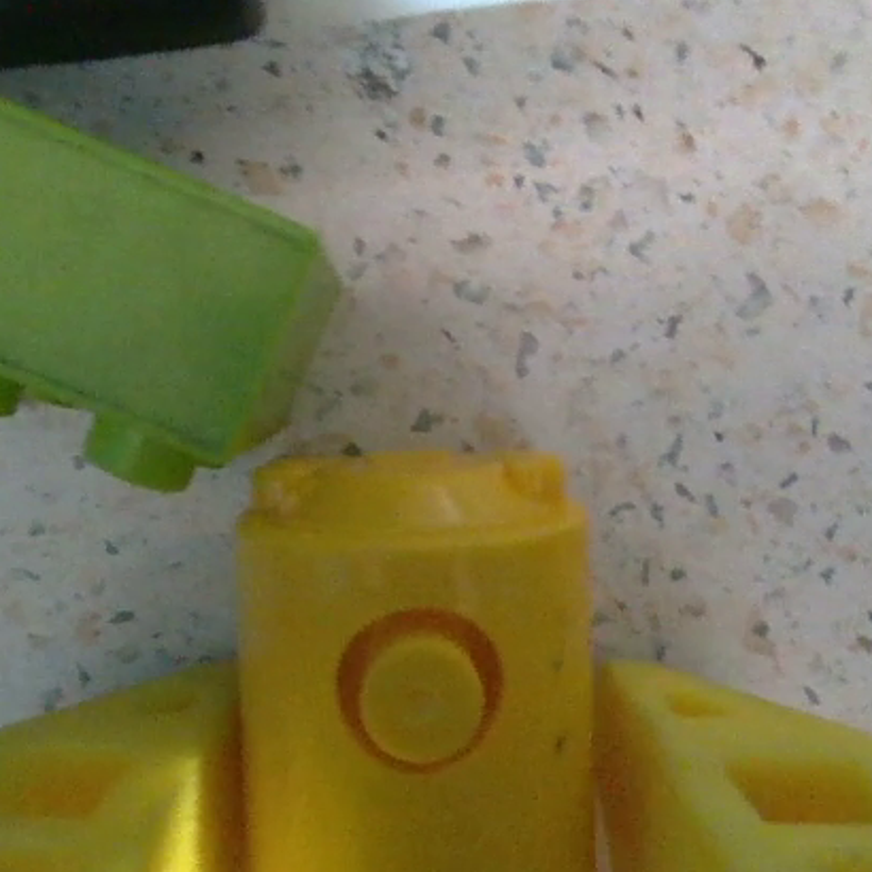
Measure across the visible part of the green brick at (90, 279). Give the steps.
Real span ≈ 1.9 cm
Edges: (40, 399), (141, 158)
Apparent span = √((141 - 40)² + (399 - 158)²) = 261 px
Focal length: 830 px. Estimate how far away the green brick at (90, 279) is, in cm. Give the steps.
Depth = focal length · real span / apparent span = 830 · 1.9 / 261 = 6.0 cm
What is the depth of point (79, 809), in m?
0.070
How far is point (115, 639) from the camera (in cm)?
9.3
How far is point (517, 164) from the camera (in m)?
0.093
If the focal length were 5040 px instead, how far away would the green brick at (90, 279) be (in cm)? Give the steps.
Depth = focal length · real span / apparent span = 5040 · 1.9 / 261 = 36.7 cm
